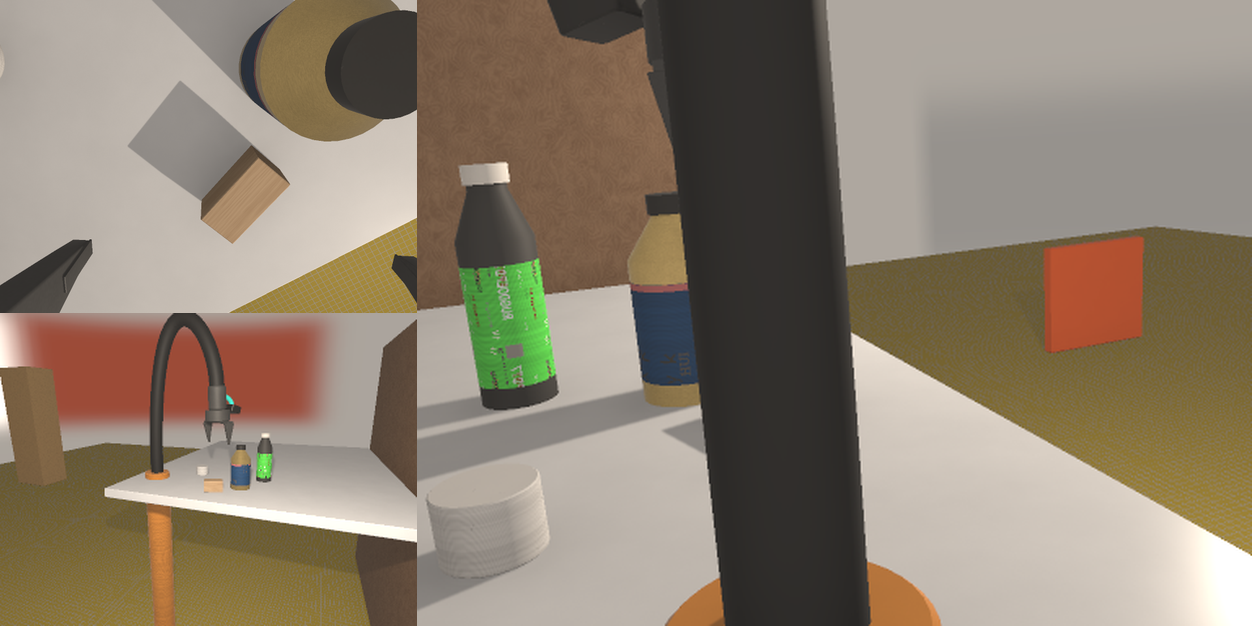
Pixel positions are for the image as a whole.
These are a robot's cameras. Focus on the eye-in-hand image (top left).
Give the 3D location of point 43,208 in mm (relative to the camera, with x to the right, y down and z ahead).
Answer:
(-131, 40, 254)

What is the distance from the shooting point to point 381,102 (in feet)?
0.309

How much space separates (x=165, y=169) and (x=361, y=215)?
0.526 ft

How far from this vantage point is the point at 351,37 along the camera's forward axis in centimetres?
9.1

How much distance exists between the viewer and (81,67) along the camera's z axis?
0.225 meters

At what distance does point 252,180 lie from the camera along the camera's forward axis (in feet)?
0.692

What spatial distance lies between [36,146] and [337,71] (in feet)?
0.730

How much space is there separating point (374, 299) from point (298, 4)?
1266 millimetres

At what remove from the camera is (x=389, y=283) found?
43.41 inches

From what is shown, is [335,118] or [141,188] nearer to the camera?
[335,118]

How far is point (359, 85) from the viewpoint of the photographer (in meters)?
0.093

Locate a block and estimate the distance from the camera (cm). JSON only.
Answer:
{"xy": [242, 195], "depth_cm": 21.4}

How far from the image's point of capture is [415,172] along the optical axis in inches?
9.70

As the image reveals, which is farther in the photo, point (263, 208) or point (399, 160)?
point (399, 160)

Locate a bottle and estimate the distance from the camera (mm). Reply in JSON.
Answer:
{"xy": [331, 66], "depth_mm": 99}

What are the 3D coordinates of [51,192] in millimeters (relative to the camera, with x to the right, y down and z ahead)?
(-122, 28, 250)

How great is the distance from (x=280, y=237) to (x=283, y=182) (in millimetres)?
70

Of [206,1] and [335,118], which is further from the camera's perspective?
[206,1]

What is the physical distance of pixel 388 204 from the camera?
0.831 ft
